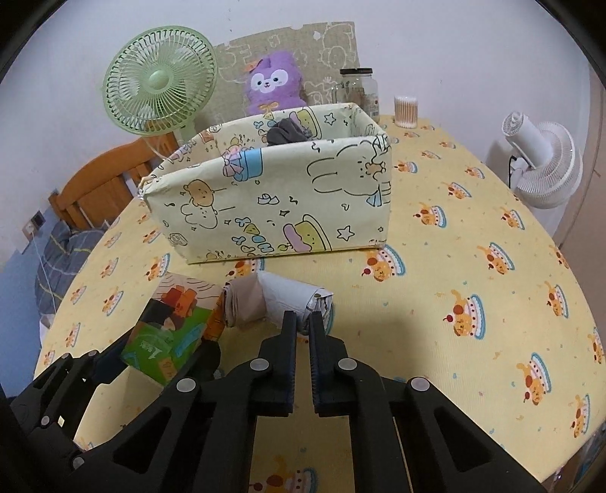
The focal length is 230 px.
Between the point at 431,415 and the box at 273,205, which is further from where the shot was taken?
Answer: The box at 273,205
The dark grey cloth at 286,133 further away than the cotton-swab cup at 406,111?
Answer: Nope
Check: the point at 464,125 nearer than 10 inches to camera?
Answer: Nope
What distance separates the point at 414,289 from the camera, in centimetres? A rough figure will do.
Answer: About 16 centimetres
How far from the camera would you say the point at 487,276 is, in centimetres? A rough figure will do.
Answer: About 15 centimetres
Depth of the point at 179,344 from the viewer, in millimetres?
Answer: About 113 millimetres
